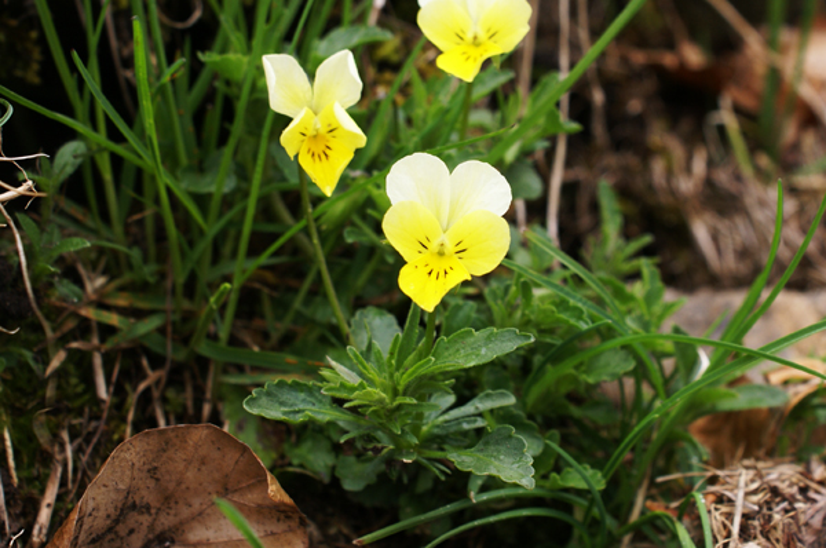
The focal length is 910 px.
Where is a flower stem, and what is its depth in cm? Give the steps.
Location: (322, 260)
Endpoints: (299, 170), (347, 343)
Size in the image = sqrt((347 - 299)^2 + (343 - 170)^2) = 180 px
True size ≈ 3.9 cm
Depth = focal length * true size / size in the image = 910 * 3.9 / 180 = 19.7 cm
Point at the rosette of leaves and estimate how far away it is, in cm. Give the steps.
Location: (406, 402)
Endpoints: (258, 388), (525, 441)
Size in the image = sqrt((525 - 258)^2 + (441 - 388)^2) = 272 px
True size ≈ 5.4 cm
Depth = focal length * true size / size in the image = 910 * 5.4 / 272 = 18.1 cm
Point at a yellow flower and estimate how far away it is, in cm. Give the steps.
Location: (445, 223)
Endpoints: (431, 311), (460, 164)
Size in the image = sqrt((460 - 431)^2 + (311 - 164)^2) = 150 px
True size ≈ 2.7 cm
Depth = focal length * true size / size in the image = 910 * 2.7 / 150 = 16.4 cm
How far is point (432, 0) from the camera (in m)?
0.188
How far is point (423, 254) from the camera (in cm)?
16.7
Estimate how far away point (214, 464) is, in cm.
18.3
